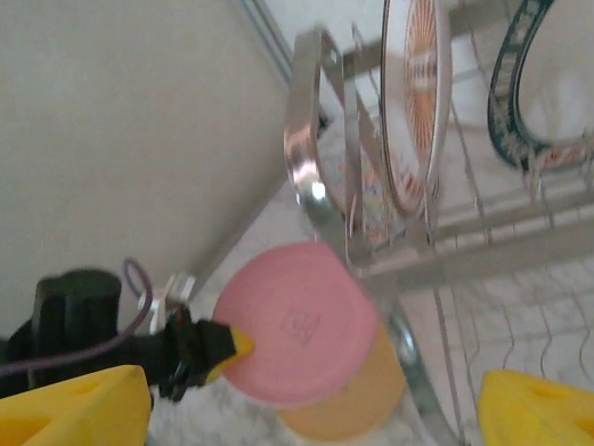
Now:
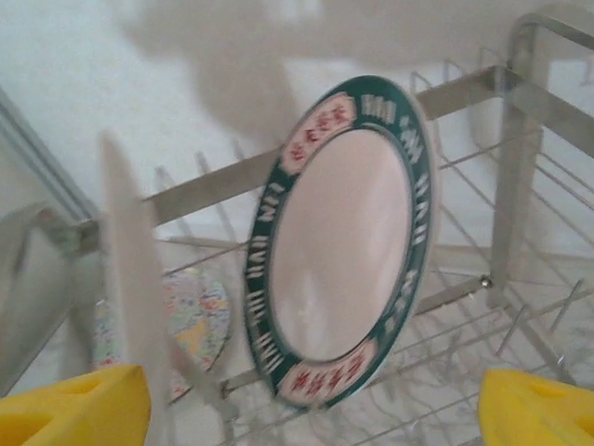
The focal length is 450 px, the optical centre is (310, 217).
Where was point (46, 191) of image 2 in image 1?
[273, 71]
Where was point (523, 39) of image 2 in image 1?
out of view
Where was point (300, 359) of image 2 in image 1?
[550, 145]
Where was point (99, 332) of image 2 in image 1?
hidden
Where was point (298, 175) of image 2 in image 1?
out of view
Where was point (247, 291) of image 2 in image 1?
[493, 103]
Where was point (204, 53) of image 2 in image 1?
out of view
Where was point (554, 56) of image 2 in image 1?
out of view
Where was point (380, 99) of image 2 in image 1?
out of view
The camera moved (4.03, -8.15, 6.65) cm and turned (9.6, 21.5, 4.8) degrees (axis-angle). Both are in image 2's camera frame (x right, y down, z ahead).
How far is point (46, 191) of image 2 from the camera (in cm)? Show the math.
Match in image 1: (273, 71)
Lens distortion: small
Without the rotation = (273, 71) rotated by (-9.6, -21.5, -4.8) degrees = (84, 151)
Shift in y = 151 - 191 = -40 px
Pixels from centre = 151 - 217 = -66 px
Depth = (focal length * move down - pixels from centre * move ahead) / shift = (450 * (-8.15) - (-66) * 6.65) / (-40) = (-3667.5 - (-438.9)) / (-40) = -3228.6 / (-40) = 80.7 cm
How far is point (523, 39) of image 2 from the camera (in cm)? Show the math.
Match in image 1: out of view, so can't triangulate
Estimated depth ≈ 33.9 cm
